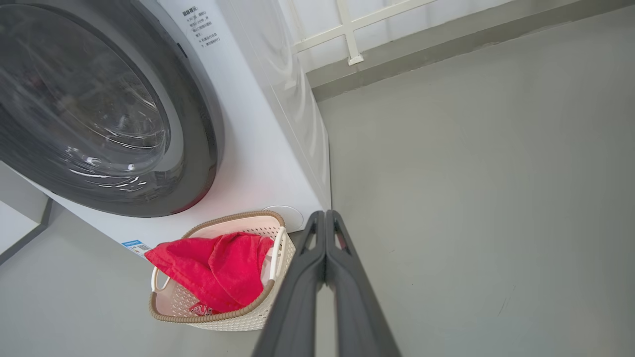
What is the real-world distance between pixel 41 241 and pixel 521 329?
2051mm

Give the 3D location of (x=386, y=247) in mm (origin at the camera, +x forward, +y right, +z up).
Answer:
(534, 153, -108)

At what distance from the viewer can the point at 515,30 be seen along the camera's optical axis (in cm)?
94.4

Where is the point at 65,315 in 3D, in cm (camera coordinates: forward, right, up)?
(76.2, -81.7, -38.5)

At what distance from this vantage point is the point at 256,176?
49.5cm

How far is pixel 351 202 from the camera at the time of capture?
664mm

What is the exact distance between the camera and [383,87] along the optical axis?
3.510ft

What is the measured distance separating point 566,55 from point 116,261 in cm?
171.6

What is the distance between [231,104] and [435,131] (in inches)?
24.19

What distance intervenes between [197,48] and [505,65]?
3.348 ft

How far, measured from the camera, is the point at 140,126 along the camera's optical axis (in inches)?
17.97

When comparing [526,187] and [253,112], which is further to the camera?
[526,187]

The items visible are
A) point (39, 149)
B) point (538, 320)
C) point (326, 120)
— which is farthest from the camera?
point (326, 120)

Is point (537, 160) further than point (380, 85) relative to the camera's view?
No

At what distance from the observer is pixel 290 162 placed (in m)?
0.470

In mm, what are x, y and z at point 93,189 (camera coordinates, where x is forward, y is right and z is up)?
(504, -468, 18)

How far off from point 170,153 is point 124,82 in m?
0.127

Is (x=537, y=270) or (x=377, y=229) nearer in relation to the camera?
(x=537, y=270)

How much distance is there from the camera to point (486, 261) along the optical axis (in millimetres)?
441

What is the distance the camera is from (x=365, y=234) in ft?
1.890

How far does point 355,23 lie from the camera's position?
3.536 feet

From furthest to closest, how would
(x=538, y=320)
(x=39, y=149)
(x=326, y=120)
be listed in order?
(x=326, y=120) > (x=39, y=149) > (x=538, y=320)

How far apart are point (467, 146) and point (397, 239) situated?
1.133 feet
